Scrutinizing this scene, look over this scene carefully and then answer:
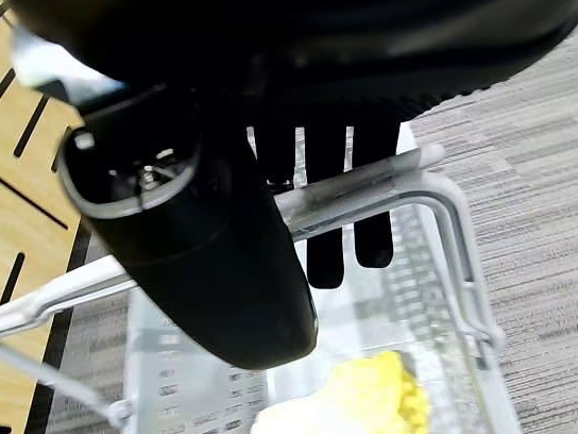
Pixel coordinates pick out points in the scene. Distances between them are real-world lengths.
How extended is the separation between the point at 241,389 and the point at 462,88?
0.372 meters

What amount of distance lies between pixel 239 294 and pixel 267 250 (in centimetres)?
1.3

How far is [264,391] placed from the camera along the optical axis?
391 mm

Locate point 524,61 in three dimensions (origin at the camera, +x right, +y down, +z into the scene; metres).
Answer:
(0.047, -0.031, 0.064)

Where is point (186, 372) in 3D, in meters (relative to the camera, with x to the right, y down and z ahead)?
(-0.095, 0.144, 0.296)

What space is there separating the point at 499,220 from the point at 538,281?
0.153 meters

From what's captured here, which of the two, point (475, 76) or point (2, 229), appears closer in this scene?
point (475, 76)

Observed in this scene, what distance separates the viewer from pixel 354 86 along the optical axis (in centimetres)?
6.2

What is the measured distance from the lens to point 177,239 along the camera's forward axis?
0.063 m

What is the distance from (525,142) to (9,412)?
1243 millimetres

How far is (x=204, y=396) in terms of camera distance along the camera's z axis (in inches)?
11.97

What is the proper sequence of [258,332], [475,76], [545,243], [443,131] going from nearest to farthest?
[475,76] < [258,332] < [545,243] < [443,131]

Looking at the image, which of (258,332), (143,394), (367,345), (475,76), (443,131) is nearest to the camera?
(475,76)

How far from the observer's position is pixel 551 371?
19.36 inches

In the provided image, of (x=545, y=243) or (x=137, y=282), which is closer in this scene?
(x=137, y=282)

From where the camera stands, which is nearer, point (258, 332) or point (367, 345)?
point (258, 332)

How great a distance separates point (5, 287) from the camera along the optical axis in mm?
645

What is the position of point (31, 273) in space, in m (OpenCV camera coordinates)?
(-0.555, 0.123, 0.710)

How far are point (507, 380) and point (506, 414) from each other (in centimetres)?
43.6

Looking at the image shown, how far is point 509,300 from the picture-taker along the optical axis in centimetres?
57.7

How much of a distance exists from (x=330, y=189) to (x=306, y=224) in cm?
1.4

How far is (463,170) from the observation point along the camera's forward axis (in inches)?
31.40

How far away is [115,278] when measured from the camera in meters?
0.137
